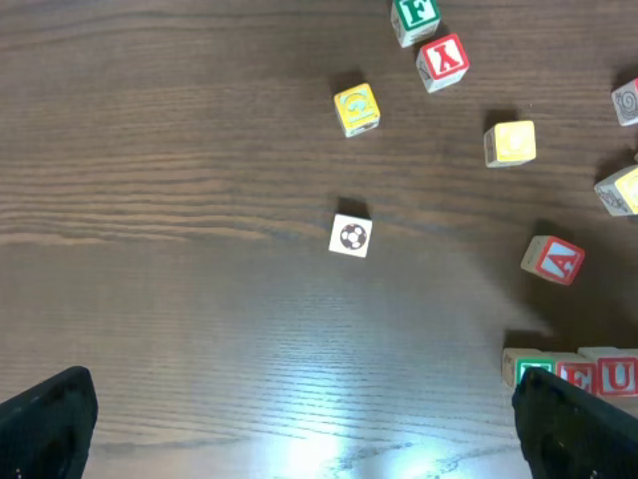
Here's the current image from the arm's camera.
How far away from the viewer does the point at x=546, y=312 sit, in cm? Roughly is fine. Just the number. 37
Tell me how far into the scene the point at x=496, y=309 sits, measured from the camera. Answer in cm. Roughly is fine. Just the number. 37
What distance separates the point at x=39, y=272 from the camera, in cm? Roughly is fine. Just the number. 41
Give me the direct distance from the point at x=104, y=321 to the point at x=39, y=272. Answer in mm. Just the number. 82
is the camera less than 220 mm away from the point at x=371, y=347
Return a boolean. False
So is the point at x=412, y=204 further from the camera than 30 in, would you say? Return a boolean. False
